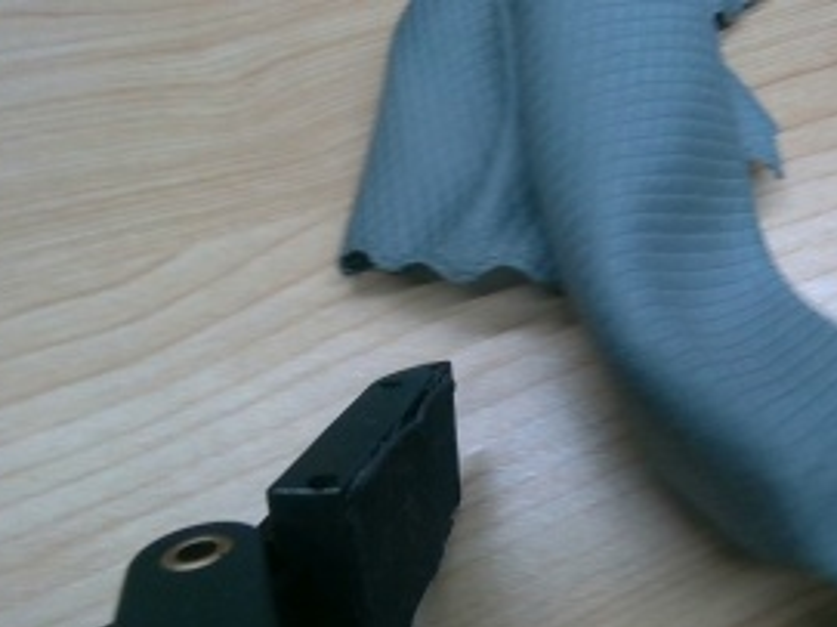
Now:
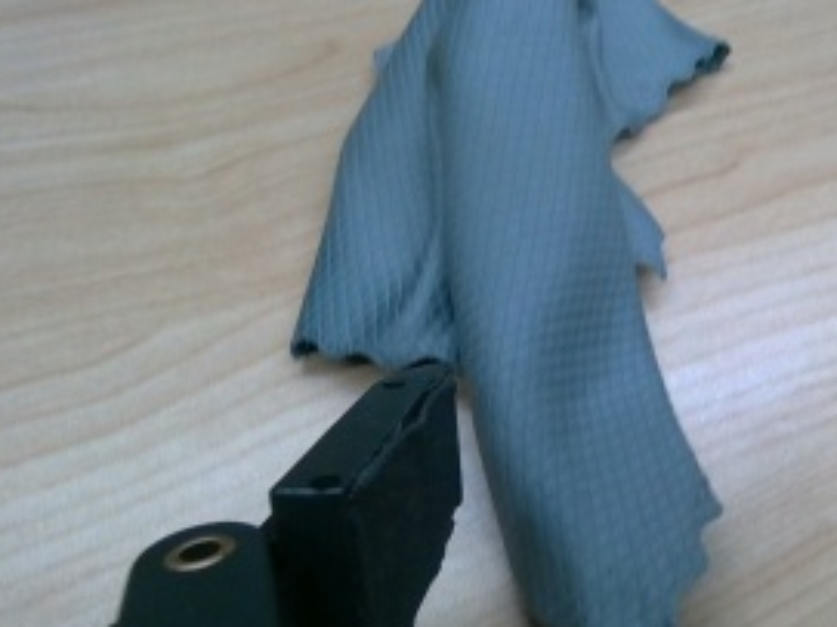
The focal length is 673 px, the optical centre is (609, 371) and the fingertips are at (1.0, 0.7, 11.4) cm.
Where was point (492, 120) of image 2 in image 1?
out of view
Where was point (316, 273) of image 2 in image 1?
[366, 176]
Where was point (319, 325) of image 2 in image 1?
[372, 234]
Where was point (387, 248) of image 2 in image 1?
[449, 143]
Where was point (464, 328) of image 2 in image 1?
[548, 229]
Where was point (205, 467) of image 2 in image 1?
[242, 401]
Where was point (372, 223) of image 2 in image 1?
[430, 116]
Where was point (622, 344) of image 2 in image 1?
[737, 249]
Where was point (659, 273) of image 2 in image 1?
[775, 172]
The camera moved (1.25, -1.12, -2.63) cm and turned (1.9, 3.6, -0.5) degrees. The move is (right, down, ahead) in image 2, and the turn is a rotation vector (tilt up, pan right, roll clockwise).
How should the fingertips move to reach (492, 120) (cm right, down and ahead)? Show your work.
Match in image 1: out of view, so can't triangulate
Depth ≈ 15.3 cm
Right of the camera = (x - centre x) * depth / focal length = (492 - 609) * 15.3 / 673 = -2.7 cm
Down from the camera = (y - centre y) * depth / focal length = (120 - 371) * 15.3 / 673 = -5.7 cm
From the fingertips = (right, down, depth) - fingertips = (-2.7, -5.7, 15.3) - (1.0, 0.7, 11.4) = (-3.7, -6.4, 3.9) cm
Between the fingers? no
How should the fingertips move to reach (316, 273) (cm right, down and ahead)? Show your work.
Match in image 1: (366, 176)
Lens distortion: small
With the camera's turn undone = (366, 176) rotated by (-1.9, -3.6, 0.5) degrees = (321, 193)
Disparity in y = 193 - 273 = -80 px
Pixels from centre = 193 - 371 = -178 px
Depth = (focal length * move down - pixels from centre * move ahead) / disparity = (673 * (-1.12) - (-178) * (-2.63)) / (-80) = (-753.76 - 468.14) / (-80) = -1221.9 / (-80) = 15.3 cm
Right of the camera = (x - centre x) * depth / focal length = (316 - 609) * 15.3 / 673 = -6.7 cm
Down from the camera = (y - centre y) * depth / focal length = (273 - 371) * 15.3 / 673 = -2.2 cm
From the fingertips = (right, down, depth) - fingertips = (-6.7, -2.2, 15.3) - (1.0, 0.7, 11.4) = (-7.7, -2.9, 3.9) cm
Between the fingers? no
